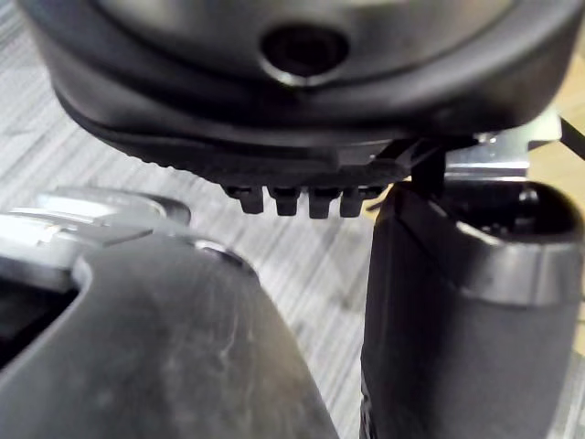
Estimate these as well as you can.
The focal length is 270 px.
The 3D distance between the surface at (221, 404) and the surface at (569, 57) comes to 11.1 centimetres.
From the lens, the surface at (364, 159) is about 6.3 centimetres away.
Between the surface at (569, 57) and the surface at (214, 316), the one more in the foreground is the surface at (569, 57).
Behind the surface at (380, 373), at a greater camera distance, sits the surface at (290, 380), by 4.9 centimetres.
The surface at (159, 147) and the surface at (380, 373) are 7.4 centimetres apart.
The surface at (221, 404) is at a depth of 8.3 centimetres.
In this image, the depth of the surface at (159, 147) is roughly 6.0 centimetres.
